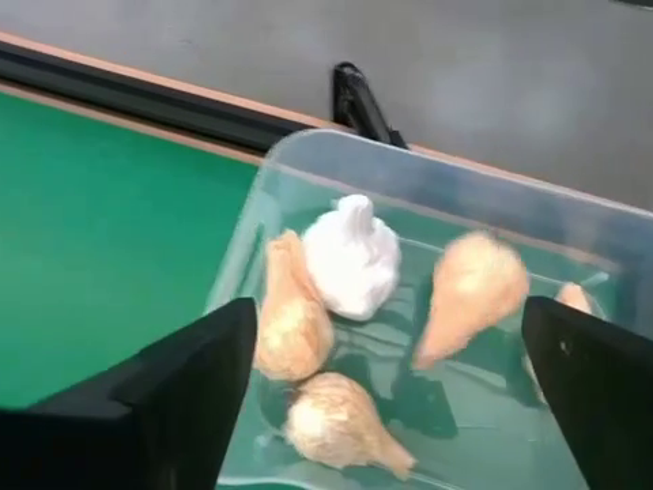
Which is the more distant of the garlic bulb seen at 472,291 and the point at 163,429? Use a full sentence.
Of the garlic bulb seen at 472,291 and the point at 163,429, the camera is farther from the garlic bulb seen at 472,291.
How far into the scene is the point at 350,123, counting from the camera? Use m. Use a full sentence.
Along the camera's viewing axis, the point at 350,123 is 0.269 m out.
What is the depth value of the point at 208,379? Use m. Use a full sentence.
The point at 208,379 sits 0.079 m from the camera.
Compute the depth of the point at 581,252 in camera coordinates. Use m. Use a full sentence.
The depth of the point at 581,252 is 0.226 m.
How much distance separates the camera from the point at 154,115? Use m. Use a full sentence.
Looking through the camera, the point at 154,115 is about 0.279 m away.
I want to know how far the point at 595,403 is from the camera. Use m. Use a full sentence.
From where the picture was taken, the point at 595,403 is about 0.077 m away.
How far does the point at 36,200 lie from the point of view of this shot? Use m. Use a full sentence.
The depth of the point at 36,200 is 0.274 m.
